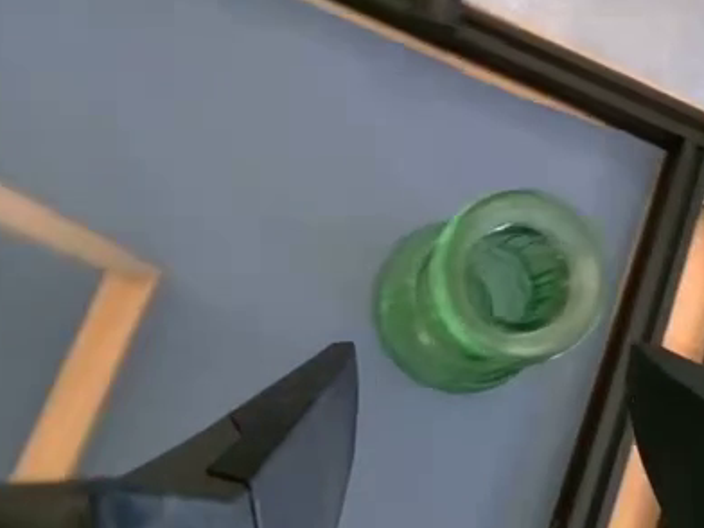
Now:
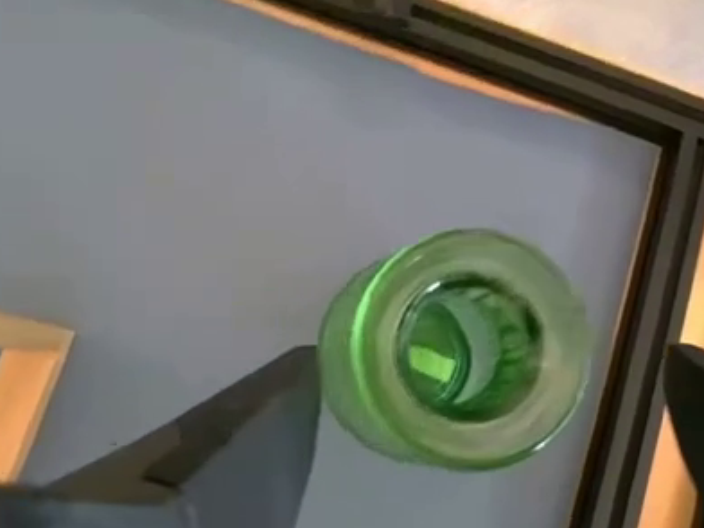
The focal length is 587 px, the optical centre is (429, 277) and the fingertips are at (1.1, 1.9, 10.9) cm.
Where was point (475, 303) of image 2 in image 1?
[524, 247]
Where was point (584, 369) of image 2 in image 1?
[604, 297]
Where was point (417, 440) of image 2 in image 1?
[475, 341]
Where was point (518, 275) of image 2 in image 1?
[560, 228]
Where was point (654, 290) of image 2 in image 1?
[652, 267]
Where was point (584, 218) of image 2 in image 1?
[595, 205]
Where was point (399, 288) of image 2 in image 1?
[471, 228]
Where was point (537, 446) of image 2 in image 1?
[560, 353]
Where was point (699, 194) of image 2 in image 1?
[694, 192]
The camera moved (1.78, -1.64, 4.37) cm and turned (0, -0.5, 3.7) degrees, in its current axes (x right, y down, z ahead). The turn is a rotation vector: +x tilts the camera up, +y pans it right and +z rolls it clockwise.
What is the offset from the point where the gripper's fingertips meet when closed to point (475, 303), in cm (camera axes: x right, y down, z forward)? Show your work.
In image 1: (524, 247)
Lens distortion: small
With the camera's turn undone = (524, 247) rotated by (0, 0.5, -3.7) degrees = (527, 241)
Parallax in y = 241 - 303 = -62 px
Pixels from centre = 241 - 277 = -36 px
Depth = (focal length * move down - pixels from centre * move ahead) / parallax = (587 * (-1.64) - (-36) * 4.37) / (-62) = (-962.68 - (-157.32)) / (-62) = -805.36 / (-62) = 13.0 cm
Right of the camera = (x - centre x) * depth / focal length = (475 - 429) * 13.0 / 587 = 1.0 cm
Down from the camera = (y - centre y) * depth / focal length = (303 - 277) * 13.0 / 587 = 0.6 cm
From the fingertips = (right, down, depth) - fingertips = (1.0, 0.6, 13.0) - (1.1, 1.9, 10.9) = (-0.1, -1.3, 2.1) cm
If I closed now, would that point be between the fingertips? no
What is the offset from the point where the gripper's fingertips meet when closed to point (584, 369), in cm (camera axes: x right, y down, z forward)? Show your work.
In image 1: (604, 297)
Lens distortion: small
With the camera's turn undone = (604, 297) rotated by (0, 0.5, -3.7) degrees = (611, 286)
Parallax in y = 286 - 369 = -83 px
Pixels from centre = 286 - 277 = 9 px
Depth = (focal length * move down - pixels from centre * move ahead) / parallax = (587 * (-1.64) - 9 * 4.37) / (-83) = (-962.68 - 39.33) / (-83) = -1002.01 / (-83) = 12.1 cm
Right of the camera = (x - centre x) * depth / focal length = (584 - 429) * 12.1 / 587 = 3.2 cm
Down from the camera = (y - centre y) * depth / focal length = (369 - 277) * 12.1 / 587 = 1.9 cm
From the fingertips = (right, down, depth) - fingertips = (3.2, 1.9, 12.1) - (1.1, 1.9, 10.9) = (2.1, 0.0, 1.2) cm
If I closed now, would that point be between the fingertips? maybe
